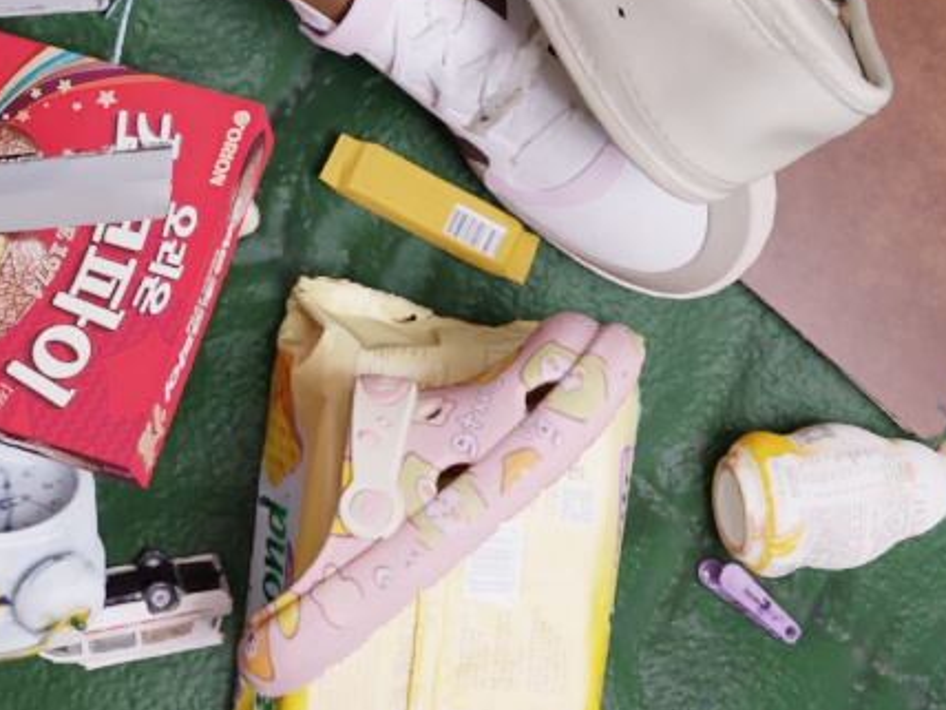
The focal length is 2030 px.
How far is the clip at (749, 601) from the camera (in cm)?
89.1
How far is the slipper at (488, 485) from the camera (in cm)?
76.5
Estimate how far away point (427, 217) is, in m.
0.867
